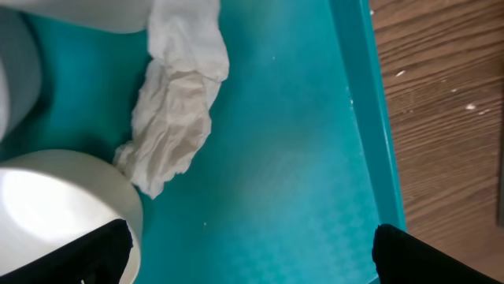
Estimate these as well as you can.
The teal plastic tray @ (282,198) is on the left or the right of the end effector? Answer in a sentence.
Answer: For the teal plastic tray @ (282,198), it's right.
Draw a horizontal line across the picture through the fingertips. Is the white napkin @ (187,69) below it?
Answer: No.
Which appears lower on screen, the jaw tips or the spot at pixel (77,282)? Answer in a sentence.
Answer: In the image, the spot at pixel (77,282) appears lower than the jaw tips.
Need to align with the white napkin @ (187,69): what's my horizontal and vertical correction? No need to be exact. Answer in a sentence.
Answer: Jog 36 millimeters to the left and 45 millimeters up.
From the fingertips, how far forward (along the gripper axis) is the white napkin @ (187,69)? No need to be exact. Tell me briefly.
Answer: Still 78 millimeters.
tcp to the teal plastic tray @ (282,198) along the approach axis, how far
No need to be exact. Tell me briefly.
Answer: The teal plastic tray @ (282,198): 100 millimeters.
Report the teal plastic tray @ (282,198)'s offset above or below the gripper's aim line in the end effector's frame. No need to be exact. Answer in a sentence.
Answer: The up/down move of the end effector in its own frame that lines it up with the teal plastic tray @ (282,198) is 63 millimeters down.
